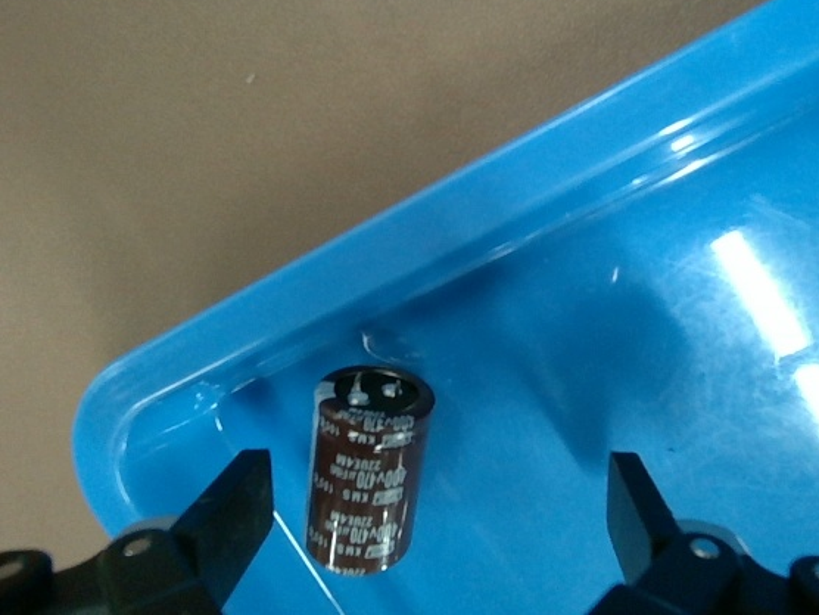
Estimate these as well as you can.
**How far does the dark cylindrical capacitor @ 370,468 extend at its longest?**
0.052 m

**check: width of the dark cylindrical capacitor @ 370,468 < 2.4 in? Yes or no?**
yes

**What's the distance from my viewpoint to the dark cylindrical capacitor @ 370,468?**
0.136 m

